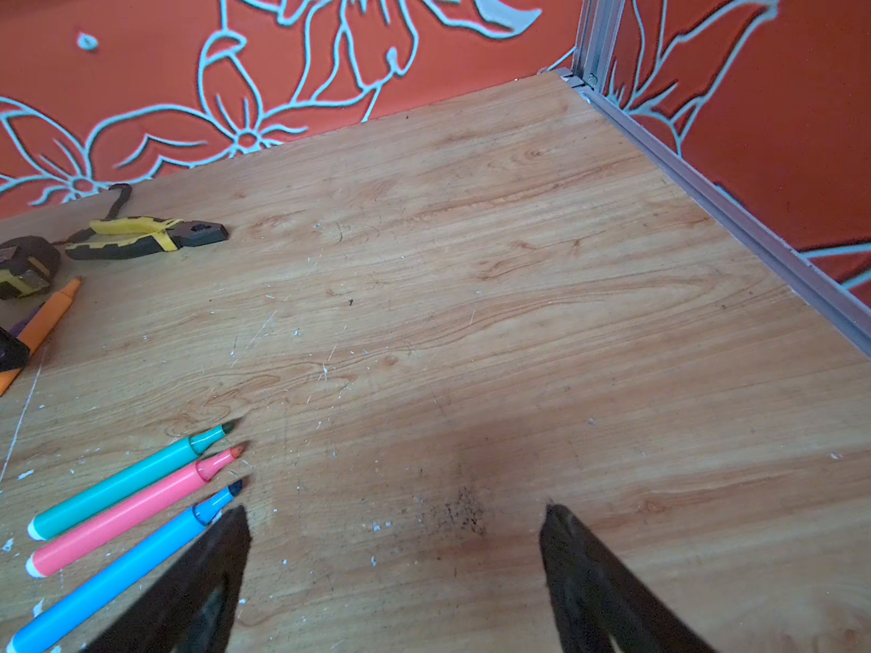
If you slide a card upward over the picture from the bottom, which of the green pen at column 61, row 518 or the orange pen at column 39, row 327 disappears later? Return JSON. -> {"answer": "the orange pen"}
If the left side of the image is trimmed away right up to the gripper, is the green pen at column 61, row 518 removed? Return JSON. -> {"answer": "yes"}
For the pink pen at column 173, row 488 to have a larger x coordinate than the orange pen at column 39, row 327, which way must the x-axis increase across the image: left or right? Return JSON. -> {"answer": "right"}
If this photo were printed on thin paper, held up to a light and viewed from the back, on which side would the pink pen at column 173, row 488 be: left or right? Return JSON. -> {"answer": "right"}
